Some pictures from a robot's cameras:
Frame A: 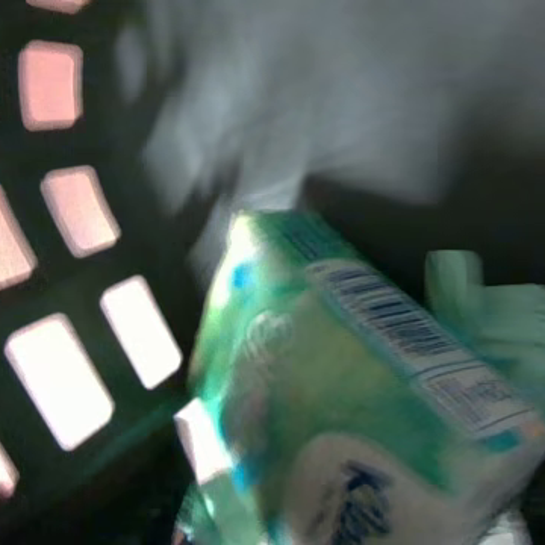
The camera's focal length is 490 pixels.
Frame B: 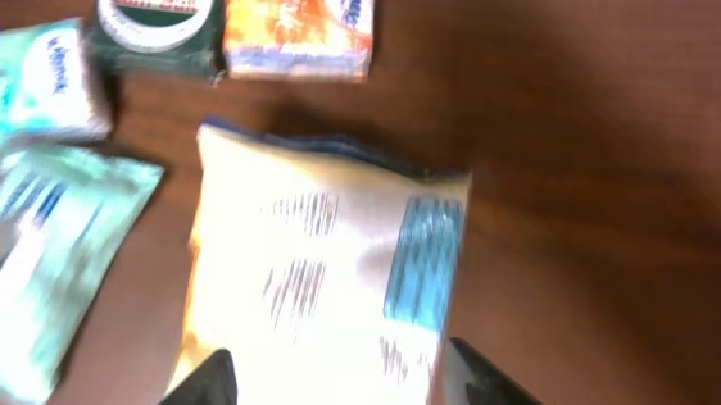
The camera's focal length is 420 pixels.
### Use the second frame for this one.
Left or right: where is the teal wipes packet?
Left

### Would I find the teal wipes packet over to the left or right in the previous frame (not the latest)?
Right

